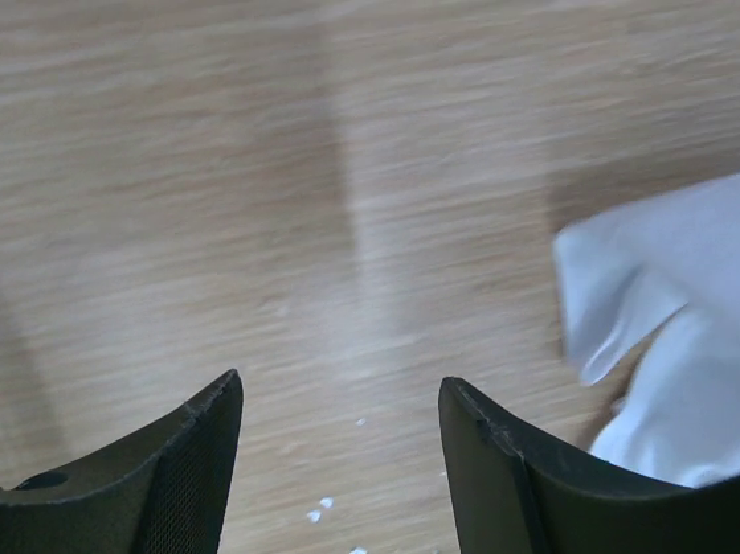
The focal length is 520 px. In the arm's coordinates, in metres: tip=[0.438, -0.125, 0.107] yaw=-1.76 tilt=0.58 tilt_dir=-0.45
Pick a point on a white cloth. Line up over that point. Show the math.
White cloth: pixel (686, 257)
Going straight down, the gripper lands at: (311, 298)
Offset right in the picture ≈ 0.189 m
Offset up in the picture ≈ 0.014 m
Picture right, in the arm's axes = (cos(yaw), sin(yaw)) = (cos(-1.76), sin(-1.76)) = (-0.188, -0.982)
Picture up, in the arm's axes = (-sin(yaw), cos(yaw)) = (0.982, -0.188)
Move = offset right × picture right + offset up × picture up = 0.189 × (-0.188, -0.982) + 0.014 × (0.982, -0.188) = (-0.022, -0.188) m
Target = tip + move = (0.438, -0.125) + (-0.022, -0.188) = (0.416, -0.313) m
Distance to move = √((-0.022)² + (-0.188)²) = 0.189 m
Lined up already (within 0.02 m)? 0.189 ≥ 0.02, so no
